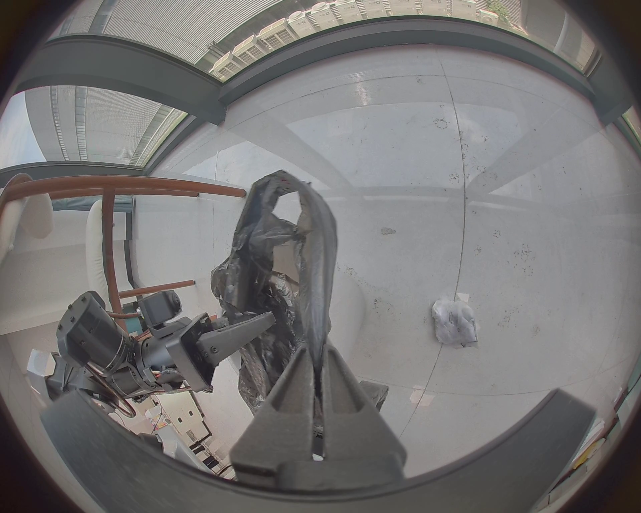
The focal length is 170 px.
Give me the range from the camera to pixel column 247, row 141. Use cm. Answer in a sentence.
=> It's 50.3 cm away.
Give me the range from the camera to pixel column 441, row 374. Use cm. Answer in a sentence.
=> It's 32.6 cm away.
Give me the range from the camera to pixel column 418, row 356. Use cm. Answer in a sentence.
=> It's 35.1 cm away.
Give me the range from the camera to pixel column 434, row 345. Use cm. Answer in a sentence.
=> It's 33.3 cm away.
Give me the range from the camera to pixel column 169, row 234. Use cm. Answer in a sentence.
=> It's 84.7 cm away.
